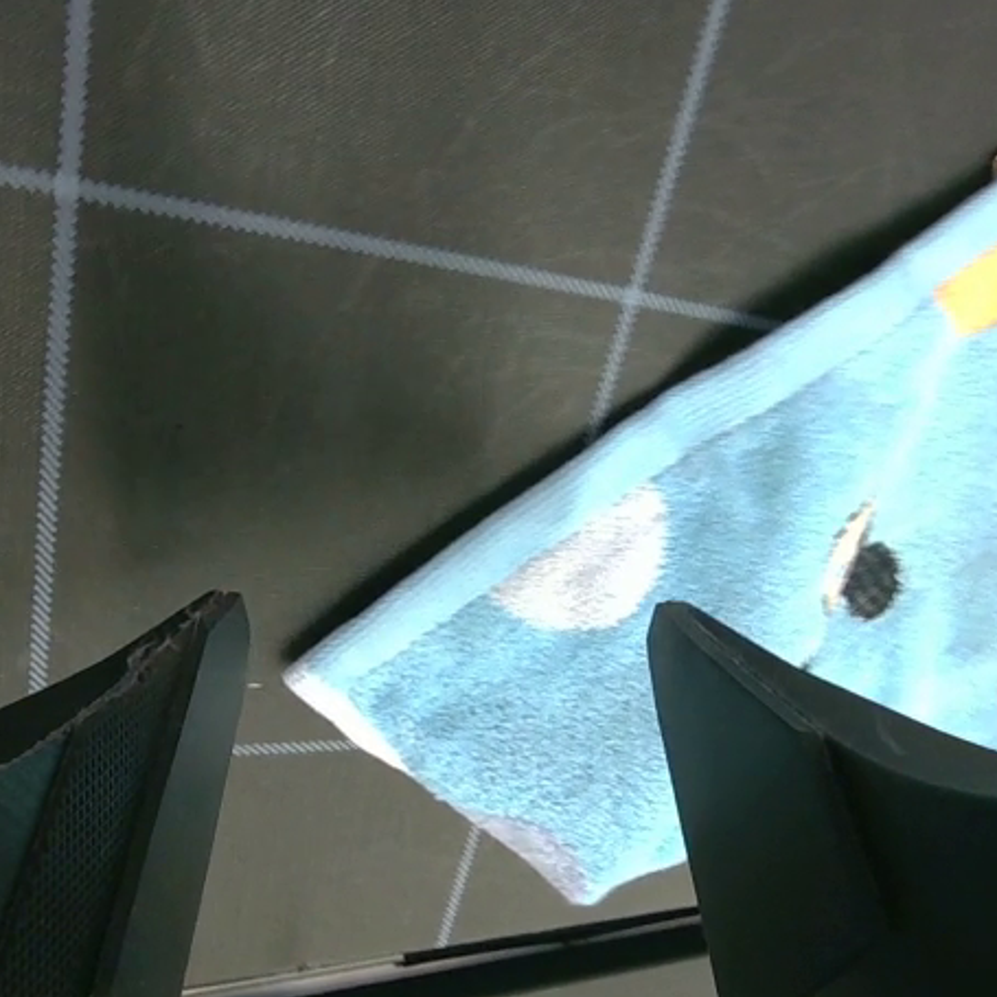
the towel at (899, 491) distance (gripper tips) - 13.3 cm
